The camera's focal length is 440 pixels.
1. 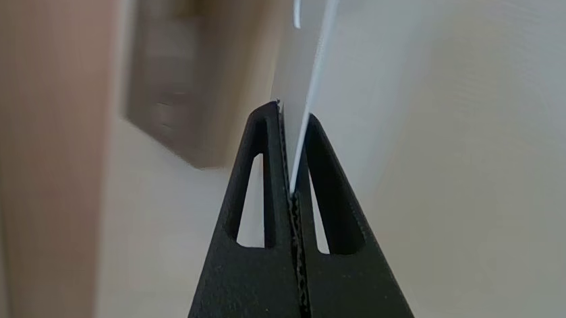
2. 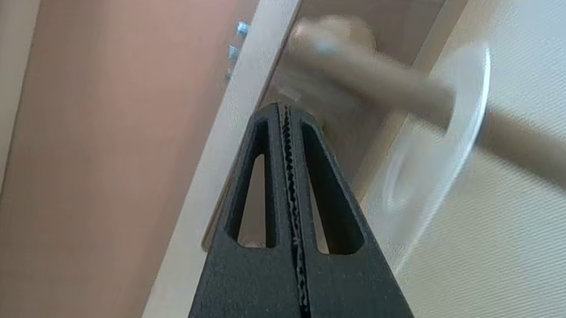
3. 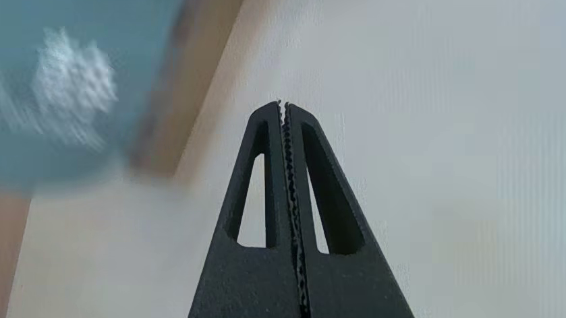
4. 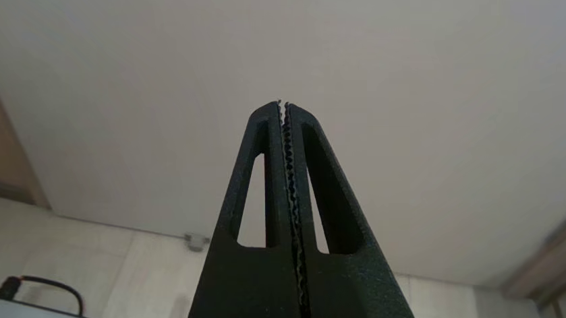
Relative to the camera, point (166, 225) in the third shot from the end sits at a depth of 382 millimeters.
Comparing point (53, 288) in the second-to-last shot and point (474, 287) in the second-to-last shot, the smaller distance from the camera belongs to point (474, 287) in the second-to-last shot.
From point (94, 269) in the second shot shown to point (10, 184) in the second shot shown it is 196 millimeters.
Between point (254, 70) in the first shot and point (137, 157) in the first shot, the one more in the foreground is point (254, 70) in the first shot.
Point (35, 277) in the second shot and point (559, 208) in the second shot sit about 556 millimeters from each other.
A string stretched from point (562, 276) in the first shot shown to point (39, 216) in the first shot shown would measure 590 millimeters.
